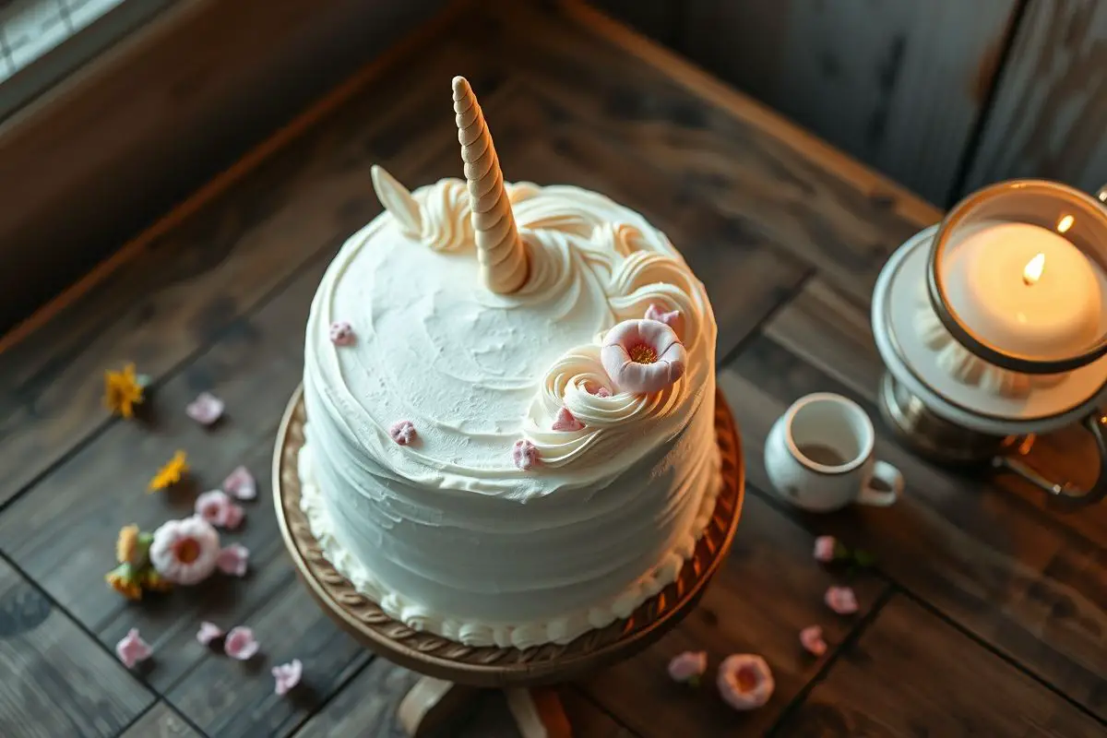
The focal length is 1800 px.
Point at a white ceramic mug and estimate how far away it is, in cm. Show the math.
Position in the image: (828, 456)
Endpoints: (776, 422), (896, 499)
Apparent span = sqrt((896 - 776)^2 + (499 - 422)^2) = 143 px
Physical span: about 7.6 cm
Depth = focal length * physical span / apparent span = 1800 * 7.6 / 143 = 95.7 cm
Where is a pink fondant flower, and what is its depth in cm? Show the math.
Position in the image: (643, 355)
Endpoints: (600, 350), (686, 361)
Apparent span = sqrt((686 - 600)^2 + (361 - 350)^2) = 87 px
Physical span: about 3.5 cm
Depth = focal length * physical span / apparent span = 1800 * 3.5 / 87 = 72.4 cm
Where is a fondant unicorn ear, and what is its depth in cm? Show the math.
Position in the image: (398, 201)
Endpoints: (373, 165), (419, 236)
Apparent span = sqrt((419 - 373)^2 + (236 - 165)^2) = 85 px
Physical span: about 3.7 cm
Depth = focal length * physical span / apparent span = 1800 * 3.7 / 85 = 78.4 cm
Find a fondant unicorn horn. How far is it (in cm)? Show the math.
Position in the image: (487, 198)
Endpoints: (460, 77), (509, 291)
Apparent span = sqrt((509 - 460)^2 + (291 - 77)^2) = 220 px
Physical span: about 8.9 cm
Depth = focal length * physical span / apparent span = 1800 * 8.9 / 220 = 72.8 cm
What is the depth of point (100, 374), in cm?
103.5
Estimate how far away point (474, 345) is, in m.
0.760
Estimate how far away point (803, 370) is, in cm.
104.1
